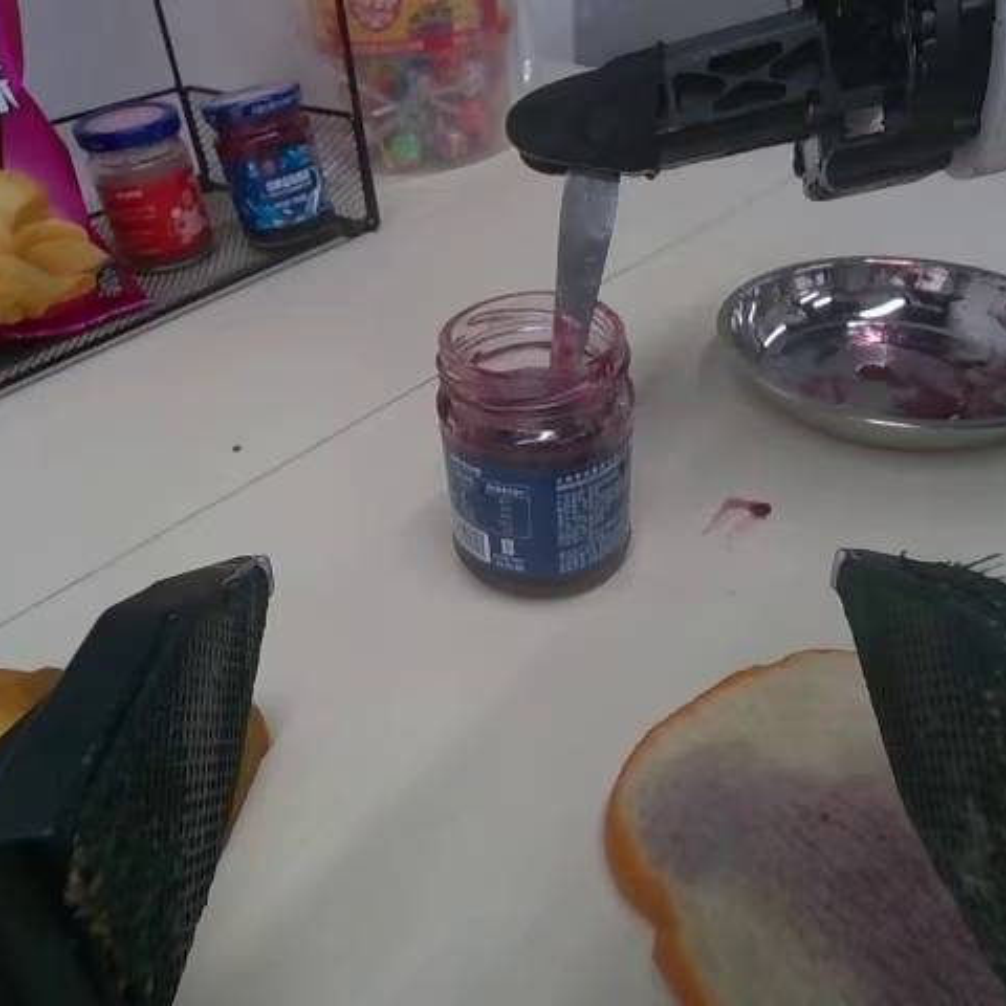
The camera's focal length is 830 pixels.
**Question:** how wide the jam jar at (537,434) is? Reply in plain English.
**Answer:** A gripper closing on the jam jar at (537,434) needs an opening of about 0.051m.

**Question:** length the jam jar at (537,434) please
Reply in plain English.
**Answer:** The maximum extent of the jam jar at (537,434) is roughly 0.088m.

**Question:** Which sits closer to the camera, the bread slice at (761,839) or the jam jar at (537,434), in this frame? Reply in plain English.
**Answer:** When the bread slice at (761,839) and the jam jar at (537,434) are compared by distance to the camera, the closer is the bread slice.

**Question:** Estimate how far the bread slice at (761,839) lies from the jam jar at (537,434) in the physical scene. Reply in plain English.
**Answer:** As the crow flies, the jam jar at (537,434) to the bread slice at (761,839) is 0.108m.

